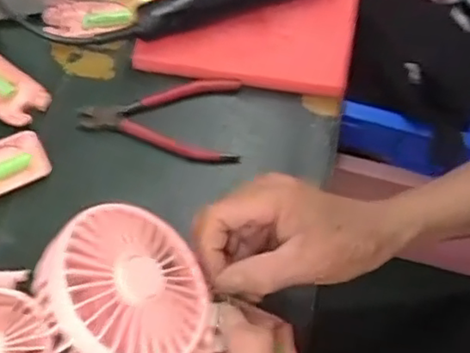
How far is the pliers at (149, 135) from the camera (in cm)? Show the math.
Edges: (79, 125), (241, 84)
Physical size across the view: about 15.1 cm
Size in the image = sqrt((241 - 79)^2 + (125 - 84)^2) = 167 px
Focal length: about 610 px
Depth = focal length * physical size / size in the image = 610 * 15.1 / 167 = 55.2 cm
